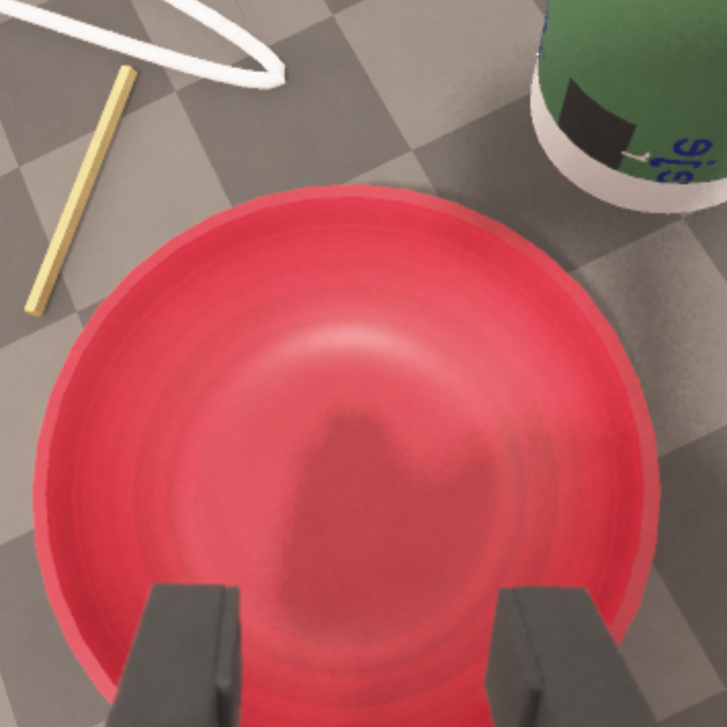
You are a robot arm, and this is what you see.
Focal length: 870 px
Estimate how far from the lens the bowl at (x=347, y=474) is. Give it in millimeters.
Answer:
208
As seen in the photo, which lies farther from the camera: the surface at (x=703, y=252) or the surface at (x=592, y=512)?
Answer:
surface at (x=703, y=252)
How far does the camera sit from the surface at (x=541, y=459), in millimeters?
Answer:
199
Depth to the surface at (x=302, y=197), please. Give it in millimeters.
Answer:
199
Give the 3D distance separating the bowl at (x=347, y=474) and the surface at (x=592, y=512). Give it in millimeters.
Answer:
56
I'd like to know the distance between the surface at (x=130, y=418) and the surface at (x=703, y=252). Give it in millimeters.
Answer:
146
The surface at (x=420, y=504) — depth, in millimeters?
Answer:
205
